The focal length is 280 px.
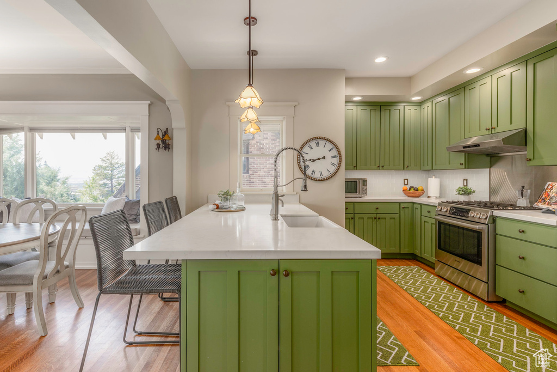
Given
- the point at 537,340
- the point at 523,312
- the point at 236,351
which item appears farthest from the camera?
the point at 523,312

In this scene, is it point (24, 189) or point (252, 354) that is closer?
point (252, 354)

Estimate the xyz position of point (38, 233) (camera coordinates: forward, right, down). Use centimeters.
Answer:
(239, -202, 40)

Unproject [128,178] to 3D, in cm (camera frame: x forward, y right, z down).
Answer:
(441, -233, -11)

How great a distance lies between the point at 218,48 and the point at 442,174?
3671 mm

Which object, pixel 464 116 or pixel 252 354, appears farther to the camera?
pixel 464 116

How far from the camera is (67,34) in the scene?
2797 mm

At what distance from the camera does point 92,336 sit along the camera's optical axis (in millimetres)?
2146

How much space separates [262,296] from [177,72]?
9.05 ft

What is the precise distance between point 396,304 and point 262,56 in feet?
9.96

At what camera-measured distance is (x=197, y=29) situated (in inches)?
109

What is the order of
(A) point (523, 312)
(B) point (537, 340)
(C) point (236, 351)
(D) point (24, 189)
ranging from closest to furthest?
(C) point (236, 351) < (B) point (537, 340) < (A) point (523, 312) < (D) point (24, 189)

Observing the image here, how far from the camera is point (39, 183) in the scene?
439cm

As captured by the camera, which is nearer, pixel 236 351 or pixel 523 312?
pixel 236 351

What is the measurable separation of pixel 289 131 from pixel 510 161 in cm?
259

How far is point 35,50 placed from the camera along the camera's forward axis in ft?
10.5

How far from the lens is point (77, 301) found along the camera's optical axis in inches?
103

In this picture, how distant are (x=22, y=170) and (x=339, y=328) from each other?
5261mm

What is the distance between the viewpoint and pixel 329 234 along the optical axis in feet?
5.60

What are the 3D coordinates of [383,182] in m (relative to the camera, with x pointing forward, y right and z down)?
(4.66, 1.72, -0.05)

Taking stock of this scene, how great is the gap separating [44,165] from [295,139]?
3.93 metres

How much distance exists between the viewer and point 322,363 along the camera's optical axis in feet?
4.39

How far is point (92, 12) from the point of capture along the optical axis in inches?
61.6
